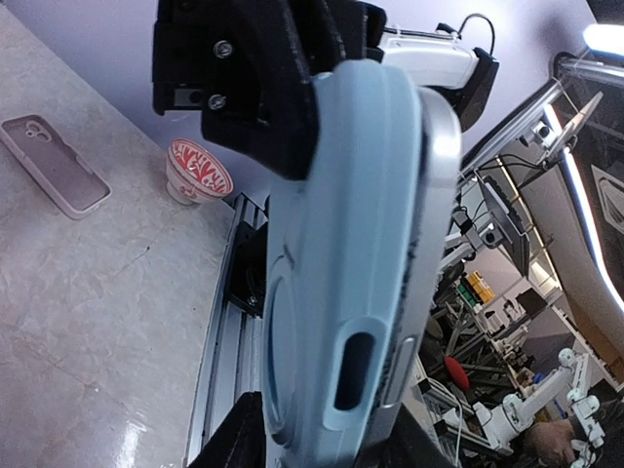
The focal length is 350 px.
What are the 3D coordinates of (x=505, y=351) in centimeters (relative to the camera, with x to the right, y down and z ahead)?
(183.7, 111.7, 281.9)

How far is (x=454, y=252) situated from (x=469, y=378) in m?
2.51

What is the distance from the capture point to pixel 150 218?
0.39m

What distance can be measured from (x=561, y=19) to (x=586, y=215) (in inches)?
167.32

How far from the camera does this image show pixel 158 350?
271mm

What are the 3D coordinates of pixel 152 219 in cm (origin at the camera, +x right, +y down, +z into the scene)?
(-19.7, -1.8, 39.2)

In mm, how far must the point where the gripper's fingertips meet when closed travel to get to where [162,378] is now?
214

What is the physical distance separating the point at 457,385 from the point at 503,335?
1.02 meters

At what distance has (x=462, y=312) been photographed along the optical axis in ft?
11.79

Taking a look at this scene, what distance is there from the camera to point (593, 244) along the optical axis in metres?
3.59

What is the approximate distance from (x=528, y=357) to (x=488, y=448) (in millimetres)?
2869

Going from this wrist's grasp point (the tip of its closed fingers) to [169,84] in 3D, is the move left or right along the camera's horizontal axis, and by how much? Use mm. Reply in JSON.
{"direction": "left", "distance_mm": 59}

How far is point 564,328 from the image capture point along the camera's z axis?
2708mm

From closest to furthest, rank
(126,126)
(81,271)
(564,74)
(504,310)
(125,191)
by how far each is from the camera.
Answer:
(81,271) → (125,191) → (126,126) → (564,74) → (504,310)

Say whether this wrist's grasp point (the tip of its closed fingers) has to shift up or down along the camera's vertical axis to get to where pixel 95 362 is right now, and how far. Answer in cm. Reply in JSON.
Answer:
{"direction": "down", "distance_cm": 4.5}

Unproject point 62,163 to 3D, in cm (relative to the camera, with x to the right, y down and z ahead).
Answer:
(-27.7, -7.9, 30.6)

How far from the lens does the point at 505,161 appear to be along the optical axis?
67.0cm

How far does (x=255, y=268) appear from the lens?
461 millimetres

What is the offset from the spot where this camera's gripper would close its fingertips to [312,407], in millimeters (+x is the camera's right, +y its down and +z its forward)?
(-1, -19, -36)

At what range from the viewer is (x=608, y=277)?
3534 mm

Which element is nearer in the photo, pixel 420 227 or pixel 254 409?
pixel 420 227

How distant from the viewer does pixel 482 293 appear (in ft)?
11.95

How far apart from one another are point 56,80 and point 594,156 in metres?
4.45

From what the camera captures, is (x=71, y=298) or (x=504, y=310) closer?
(x=71, y=298)

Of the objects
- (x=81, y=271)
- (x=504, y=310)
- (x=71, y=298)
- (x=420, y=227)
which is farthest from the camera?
(x=504, y=310)

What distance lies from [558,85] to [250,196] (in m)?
0.73

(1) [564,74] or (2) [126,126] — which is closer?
(2) [126,126]
